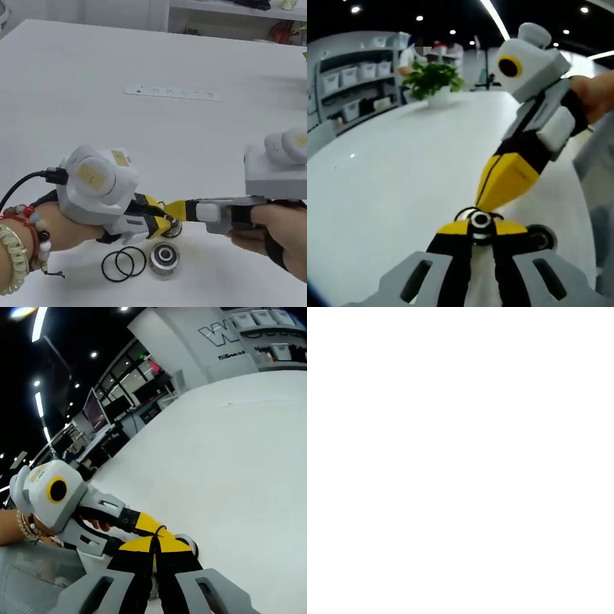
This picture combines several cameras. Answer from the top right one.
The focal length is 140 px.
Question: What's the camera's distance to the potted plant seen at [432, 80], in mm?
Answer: 645

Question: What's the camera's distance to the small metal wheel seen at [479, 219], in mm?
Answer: 125

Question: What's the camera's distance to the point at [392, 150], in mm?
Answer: 333

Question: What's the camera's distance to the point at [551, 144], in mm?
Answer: 74

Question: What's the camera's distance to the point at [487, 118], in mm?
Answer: 485

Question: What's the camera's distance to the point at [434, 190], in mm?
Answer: 193

